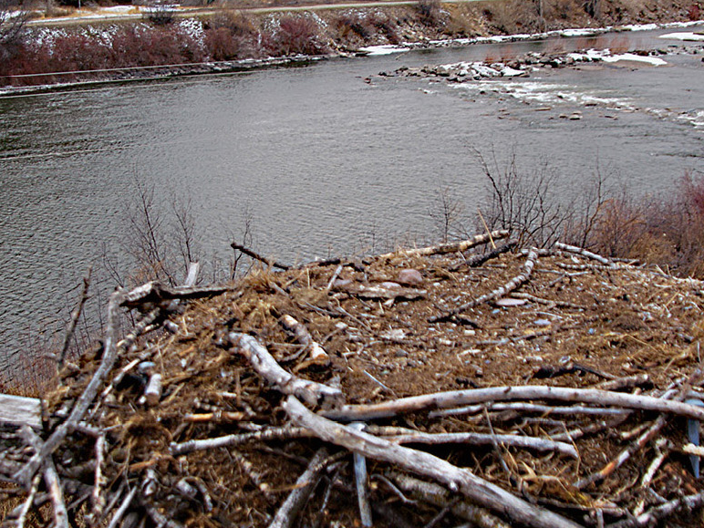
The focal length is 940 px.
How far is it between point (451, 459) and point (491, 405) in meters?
0.21

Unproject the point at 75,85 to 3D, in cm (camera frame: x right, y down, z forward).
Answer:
(-1317, -851, 4444)

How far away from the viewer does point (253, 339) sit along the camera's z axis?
10.2 ft

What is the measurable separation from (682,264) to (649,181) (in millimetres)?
10826

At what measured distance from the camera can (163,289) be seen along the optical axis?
388 cm

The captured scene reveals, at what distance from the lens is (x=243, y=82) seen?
46.4m

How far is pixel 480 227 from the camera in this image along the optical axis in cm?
1917

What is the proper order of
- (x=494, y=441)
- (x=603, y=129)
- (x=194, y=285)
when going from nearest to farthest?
(x=494, y=441), (x=194, y=285), (x=603, y=129)

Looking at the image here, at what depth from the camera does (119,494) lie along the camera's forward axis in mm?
2833

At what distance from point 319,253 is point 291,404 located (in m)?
16.7

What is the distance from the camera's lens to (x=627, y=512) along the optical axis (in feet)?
8.59

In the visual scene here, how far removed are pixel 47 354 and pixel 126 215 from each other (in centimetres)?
1898

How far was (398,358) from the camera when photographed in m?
3.34

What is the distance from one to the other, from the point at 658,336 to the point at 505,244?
4.55 feet

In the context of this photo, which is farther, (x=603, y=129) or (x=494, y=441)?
(x=603, y=129)

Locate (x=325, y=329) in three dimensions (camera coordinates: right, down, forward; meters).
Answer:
(-0.10, 0.24, 3.47)

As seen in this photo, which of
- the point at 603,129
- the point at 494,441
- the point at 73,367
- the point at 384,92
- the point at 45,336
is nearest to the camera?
the point at 494,441

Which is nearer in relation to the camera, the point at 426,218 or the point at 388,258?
the point at 388,258

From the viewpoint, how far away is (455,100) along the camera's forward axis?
40.9 metres

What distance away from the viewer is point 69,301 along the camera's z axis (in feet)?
57.4

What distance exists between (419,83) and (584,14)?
37.6 metres

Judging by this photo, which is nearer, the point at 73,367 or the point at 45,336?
the point at 73,367

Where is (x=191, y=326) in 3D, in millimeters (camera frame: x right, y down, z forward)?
(-599, 234, 3510)
